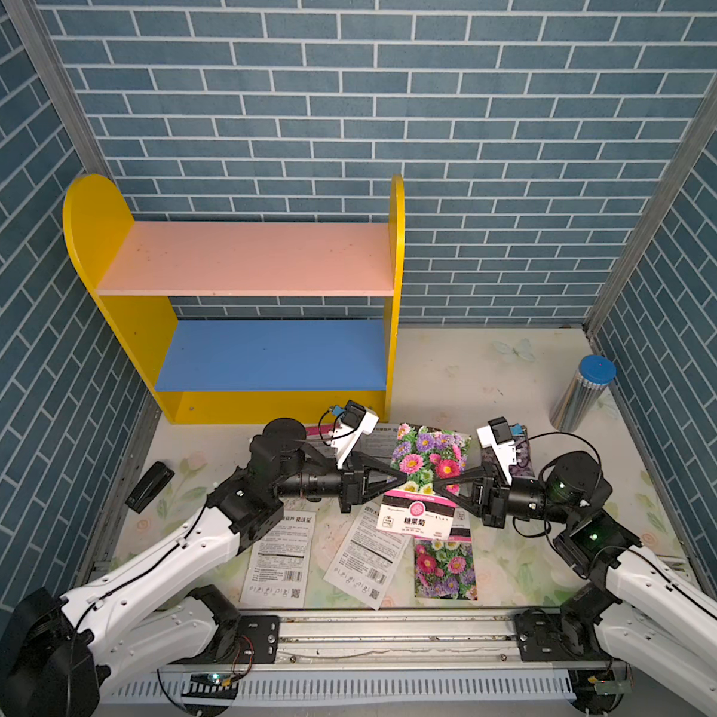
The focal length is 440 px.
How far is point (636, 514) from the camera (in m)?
0.91
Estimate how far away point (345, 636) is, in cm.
76.8
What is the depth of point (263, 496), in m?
0.61
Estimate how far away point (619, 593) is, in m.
0.56
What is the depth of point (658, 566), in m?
0.54
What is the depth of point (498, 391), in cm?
109.9
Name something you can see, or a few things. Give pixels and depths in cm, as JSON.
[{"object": "steel bottle blue cap", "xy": [585, 387], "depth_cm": 90.1}]
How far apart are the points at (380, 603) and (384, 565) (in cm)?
6.5
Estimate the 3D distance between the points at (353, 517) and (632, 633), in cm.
49.0
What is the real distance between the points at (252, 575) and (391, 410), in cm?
45.2
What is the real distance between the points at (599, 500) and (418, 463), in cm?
24.2
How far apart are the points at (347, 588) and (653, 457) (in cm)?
76.4
